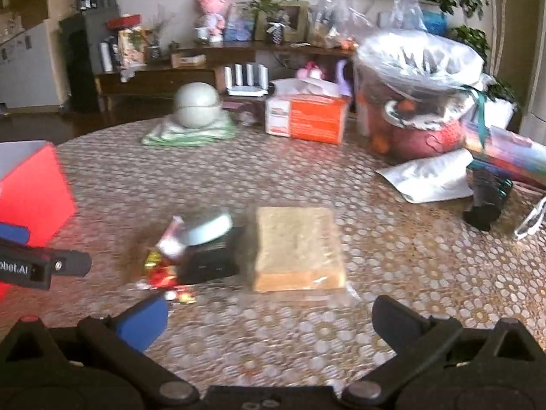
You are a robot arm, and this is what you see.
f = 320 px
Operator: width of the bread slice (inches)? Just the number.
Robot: 3.0
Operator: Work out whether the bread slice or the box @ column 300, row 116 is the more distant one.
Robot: box
